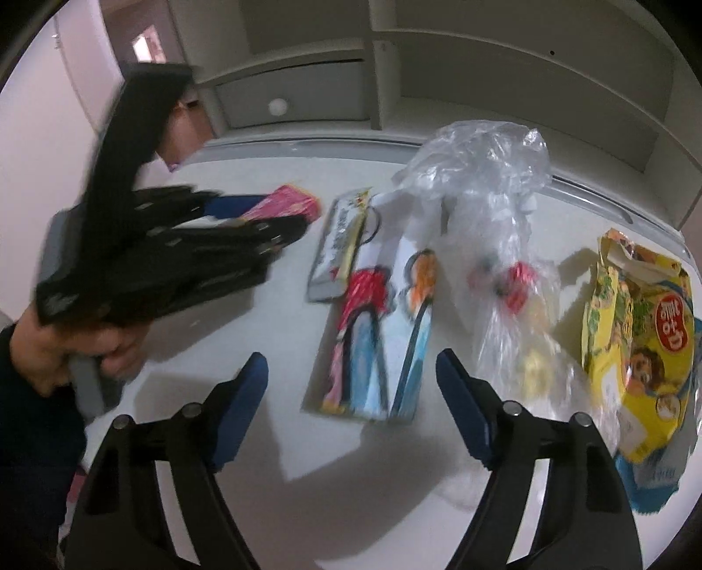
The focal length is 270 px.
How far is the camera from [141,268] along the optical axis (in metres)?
0.090

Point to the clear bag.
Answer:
(491, 210)

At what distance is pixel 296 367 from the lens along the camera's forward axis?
15.9 cm

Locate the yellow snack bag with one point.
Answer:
[640,333]

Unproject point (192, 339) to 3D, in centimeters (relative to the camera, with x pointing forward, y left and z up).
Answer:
(17.8, 12.3, -3.9)

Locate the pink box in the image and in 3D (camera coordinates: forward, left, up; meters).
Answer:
(285, 203), at (0.202, 0.054, 0.067)

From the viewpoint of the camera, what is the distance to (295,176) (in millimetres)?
268

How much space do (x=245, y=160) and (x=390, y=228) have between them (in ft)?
0.827

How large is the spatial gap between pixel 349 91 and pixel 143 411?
1.244ft

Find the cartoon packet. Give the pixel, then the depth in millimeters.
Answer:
(377,333), 136 millimeters

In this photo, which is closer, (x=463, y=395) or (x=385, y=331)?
(x=463, y=395)

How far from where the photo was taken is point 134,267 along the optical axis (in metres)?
0.088

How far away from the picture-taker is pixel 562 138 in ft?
0.916

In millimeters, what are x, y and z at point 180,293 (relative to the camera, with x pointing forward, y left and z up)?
(105, 79, -2)

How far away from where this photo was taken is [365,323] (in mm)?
141

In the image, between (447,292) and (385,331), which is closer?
(385,331)

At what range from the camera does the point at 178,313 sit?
0.629 ft

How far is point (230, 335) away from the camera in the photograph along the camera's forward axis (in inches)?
6.95

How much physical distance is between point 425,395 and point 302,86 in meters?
0.344

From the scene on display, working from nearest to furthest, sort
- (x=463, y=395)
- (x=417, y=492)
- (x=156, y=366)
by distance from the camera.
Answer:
(x=463, y=395) → (x=417, y=492) → (x=156, y=366)

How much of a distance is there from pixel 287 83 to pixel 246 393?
1.107ft
